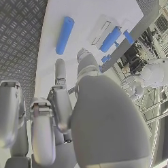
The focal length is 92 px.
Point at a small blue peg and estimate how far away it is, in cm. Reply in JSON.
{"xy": [64, 34], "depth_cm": 11.4}
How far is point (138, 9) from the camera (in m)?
0.204
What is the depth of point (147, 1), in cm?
19.1
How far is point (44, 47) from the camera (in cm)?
12.8
